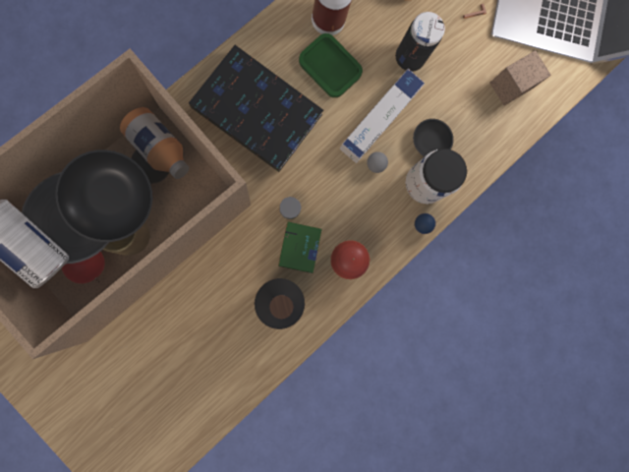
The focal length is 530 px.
> I'd like to know the distance between the cylinder @ (290,207) and the book @ (256,108).
[1] 19.5 cm [2] 37.7 cm
1
> Estimate depth: the cylinder @ (290,207).
[1] 32.8 cm [2] 97.0 cm [3] 166.9 cm [4] 56.4 cm
2
> Is the book @ (256,108) set back farther from the camera than the surface at (108,308)?
[1] Yes [2] No
1
> camera to the jar @ (420,41) distance pls
[1] 171.1 cm [2] 91.6 cm
2
> Along the viewing direction, how far away is the surface at (559,216)?
[1] 184.2 cm [2] 18.8 cm [3] 40.2 cm [4] 86.0 cm
1
